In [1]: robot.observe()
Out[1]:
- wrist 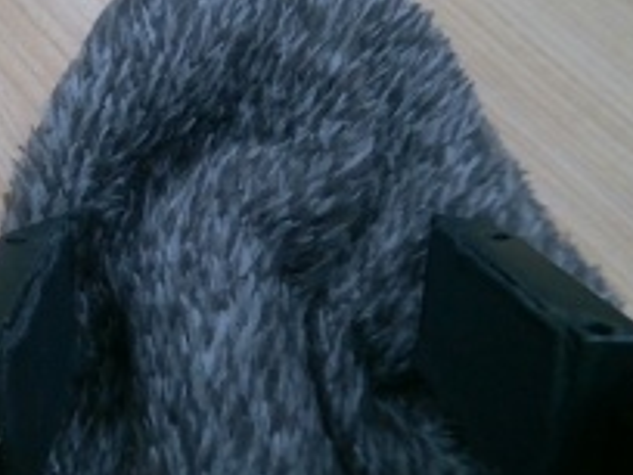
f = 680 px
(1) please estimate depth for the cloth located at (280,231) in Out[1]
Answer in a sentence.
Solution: That's 0.104 m.
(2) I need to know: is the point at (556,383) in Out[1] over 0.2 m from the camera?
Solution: No
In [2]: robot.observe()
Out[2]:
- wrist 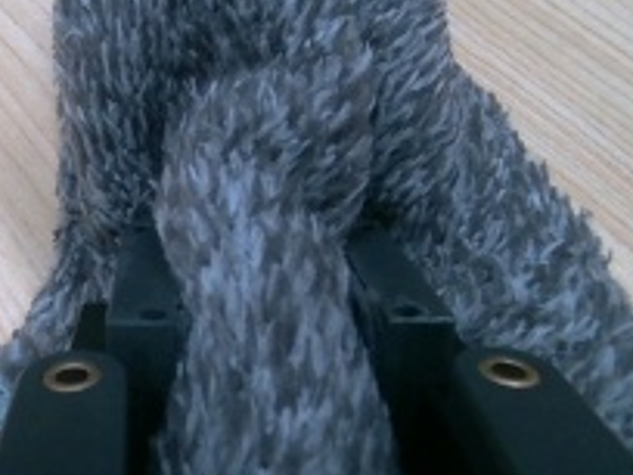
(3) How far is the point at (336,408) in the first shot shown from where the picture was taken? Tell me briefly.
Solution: Looks like 0.100 m.
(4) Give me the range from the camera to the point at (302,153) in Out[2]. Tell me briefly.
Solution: Looks like 0.084 m.
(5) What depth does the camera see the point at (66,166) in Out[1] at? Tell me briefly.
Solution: 0.099 m from the camera.
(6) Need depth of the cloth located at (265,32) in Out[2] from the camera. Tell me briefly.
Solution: About 0.087 m.
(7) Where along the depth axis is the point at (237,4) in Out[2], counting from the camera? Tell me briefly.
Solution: Somewhere near 0.087 m.
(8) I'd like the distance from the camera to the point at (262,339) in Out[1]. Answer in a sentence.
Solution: The camera is 0.094 m from the point at (262,339) in Out[1].
